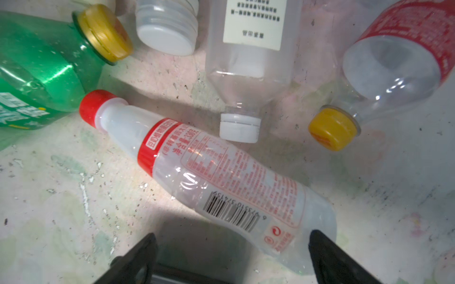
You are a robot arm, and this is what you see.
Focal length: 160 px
### I want to touch the red-capped bottle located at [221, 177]. How should I move, in my own frame? Reply in plain English.
Move the gripper 0.5cm left, 2.6cm up and 2.3cm forward.

